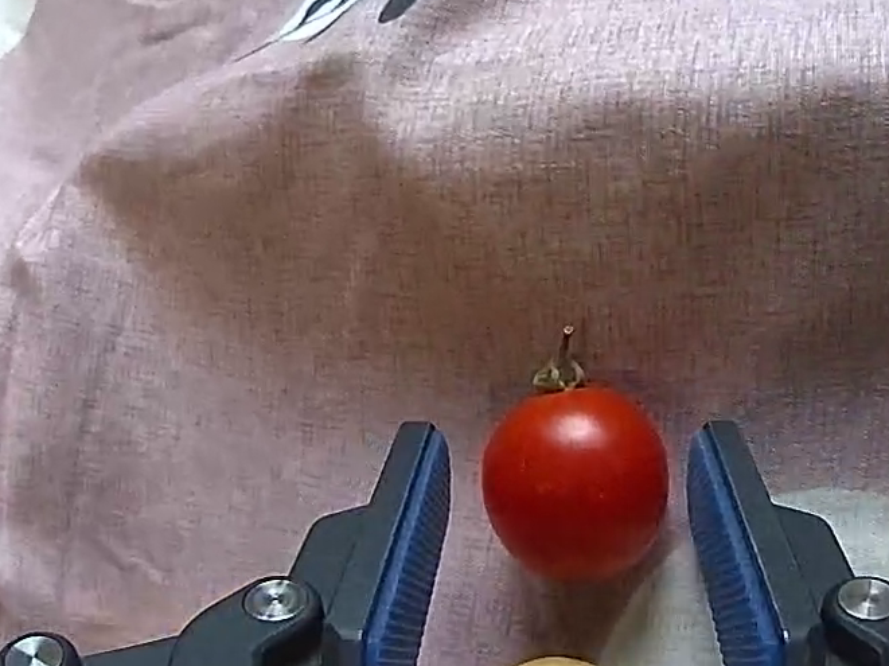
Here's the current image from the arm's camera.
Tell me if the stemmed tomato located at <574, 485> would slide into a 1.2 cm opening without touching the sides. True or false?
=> False.
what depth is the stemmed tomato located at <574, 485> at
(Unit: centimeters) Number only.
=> 11.0
